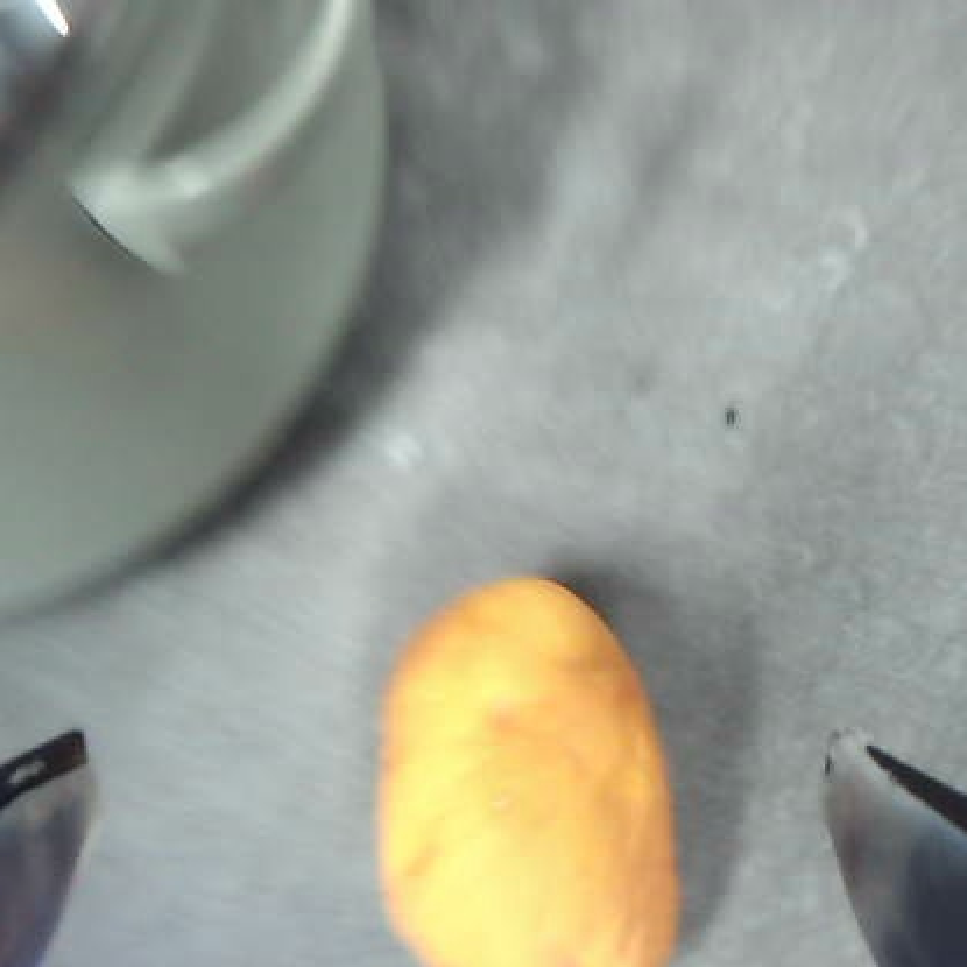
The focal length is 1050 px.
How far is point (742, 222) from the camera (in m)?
0.28
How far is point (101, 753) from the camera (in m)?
0.29
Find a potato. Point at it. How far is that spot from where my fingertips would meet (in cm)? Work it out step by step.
Where the fingertips would meet: at (462, 759), depth ≈ 13.4 cm
Potato: at (525, 805), depth ≈ 20.3 cm
Forward = object depth - fingertip depth = 20.3 - 13.4 = 6.9 cm
Right of the fingertips ≈ 1.2 cm
Down from the fingertips ≈ 2.2 cm
Straight-line distance = √(forward² + right² + down²) = √(6.9² + 1.2² + 2.2²) = 7.3 cm
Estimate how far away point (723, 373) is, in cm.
27.1
